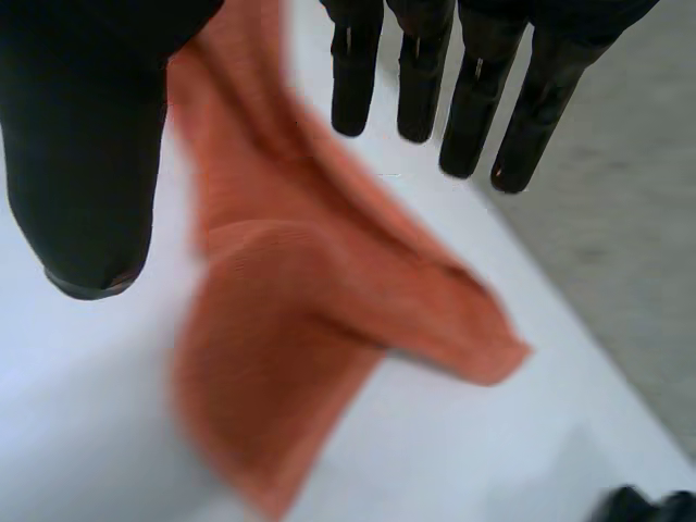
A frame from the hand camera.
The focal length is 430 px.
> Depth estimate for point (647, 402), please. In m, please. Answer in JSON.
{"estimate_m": 0.563}
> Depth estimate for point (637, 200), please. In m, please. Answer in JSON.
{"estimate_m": 0.544}
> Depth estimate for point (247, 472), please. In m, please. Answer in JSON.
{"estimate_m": 0.221}
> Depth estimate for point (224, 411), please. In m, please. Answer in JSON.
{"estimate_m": 0.232}
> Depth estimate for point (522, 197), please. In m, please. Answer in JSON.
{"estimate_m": 0.641}
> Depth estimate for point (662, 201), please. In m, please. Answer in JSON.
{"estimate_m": 0.526}
